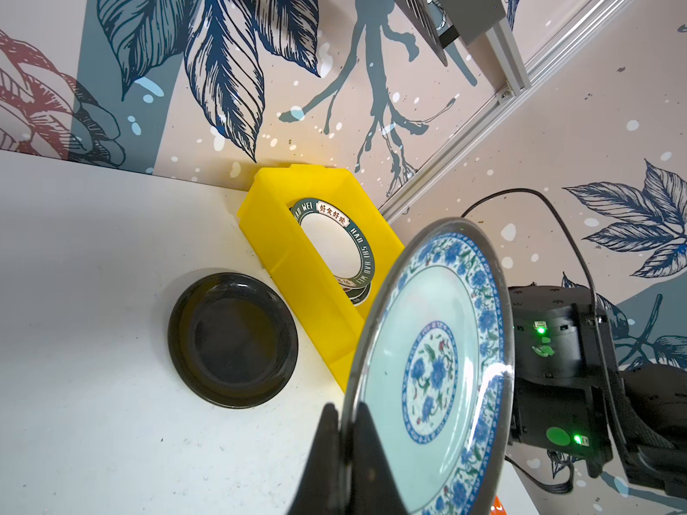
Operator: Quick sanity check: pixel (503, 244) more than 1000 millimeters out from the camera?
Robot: no
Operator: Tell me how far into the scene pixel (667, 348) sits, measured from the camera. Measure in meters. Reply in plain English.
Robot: Pixel (667, 348) appears at a camera distance of 0.471 meters.
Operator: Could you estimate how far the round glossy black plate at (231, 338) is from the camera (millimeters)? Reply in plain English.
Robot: The round glossy black plate at (231, 338) sits 335 millimeters from the camera.
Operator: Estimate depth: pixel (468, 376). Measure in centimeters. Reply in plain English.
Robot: From the viewpoint of this photo, pixel (468, 376) is 17.0 centimeters away.
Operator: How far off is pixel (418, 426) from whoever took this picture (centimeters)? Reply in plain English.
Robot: From the lens, pixel (418, 426) is about 13.5 centimeters away.
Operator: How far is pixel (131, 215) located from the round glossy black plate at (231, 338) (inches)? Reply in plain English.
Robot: Going straight from pixel (131, 215) to the round glossy black plate at (231, 338) covers 7.1 inches.
